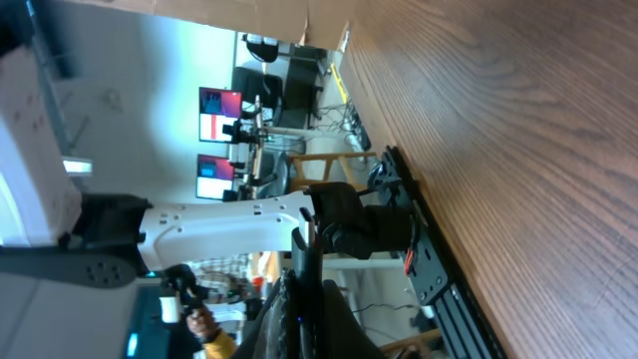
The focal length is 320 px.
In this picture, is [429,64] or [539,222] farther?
[429,64]

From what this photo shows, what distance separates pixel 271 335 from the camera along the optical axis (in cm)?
6.4

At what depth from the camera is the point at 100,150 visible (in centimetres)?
379.3

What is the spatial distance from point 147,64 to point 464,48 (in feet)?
12.457

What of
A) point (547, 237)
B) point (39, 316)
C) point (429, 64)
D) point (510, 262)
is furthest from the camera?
point (39, 316)

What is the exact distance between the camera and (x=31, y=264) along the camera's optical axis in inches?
12.30

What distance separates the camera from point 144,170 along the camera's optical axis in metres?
3.969

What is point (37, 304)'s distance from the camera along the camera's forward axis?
354.9 centimetres

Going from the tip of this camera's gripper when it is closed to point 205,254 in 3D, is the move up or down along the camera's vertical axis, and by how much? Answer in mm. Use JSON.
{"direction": "down", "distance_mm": 52}

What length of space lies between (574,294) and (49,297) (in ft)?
15.959

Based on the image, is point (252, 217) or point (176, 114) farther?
point (176, 114)

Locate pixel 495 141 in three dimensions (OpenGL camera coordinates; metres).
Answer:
(0.192, 0.039, -0.343)

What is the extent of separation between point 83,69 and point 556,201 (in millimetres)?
4272

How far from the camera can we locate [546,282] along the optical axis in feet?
0.915

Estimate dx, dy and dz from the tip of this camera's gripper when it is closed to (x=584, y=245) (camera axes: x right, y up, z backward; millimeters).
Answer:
(212, -19, -158)

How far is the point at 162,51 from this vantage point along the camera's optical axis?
11.194 feet

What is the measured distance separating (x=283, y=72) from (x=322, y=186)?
3.588 metres

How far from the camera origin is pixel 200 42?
3428 millimetres

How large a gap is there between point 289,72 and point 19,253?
12.125 feet

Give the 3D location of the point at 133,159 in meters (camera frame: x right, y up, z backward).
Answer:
(-2.210, 0.229, -3.890)

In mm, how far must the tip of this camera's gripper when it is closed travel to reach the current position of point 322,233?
290

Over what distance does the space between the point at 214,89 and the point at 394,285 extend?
89.21 inches

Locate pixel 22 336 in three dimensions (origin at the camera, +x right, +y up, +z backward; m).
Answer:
(-3.054, -1.649, -3.348)

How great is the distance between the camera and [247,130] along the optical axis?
2809 millimetres

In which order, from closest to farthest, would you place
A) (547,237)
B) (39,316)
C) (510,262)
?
(547,237) → (510,262) → (39,316)

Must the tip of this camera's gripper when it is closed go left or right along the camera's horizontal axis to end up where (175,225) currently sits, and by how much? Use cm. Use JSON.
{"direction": "left", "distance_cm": 14.9}
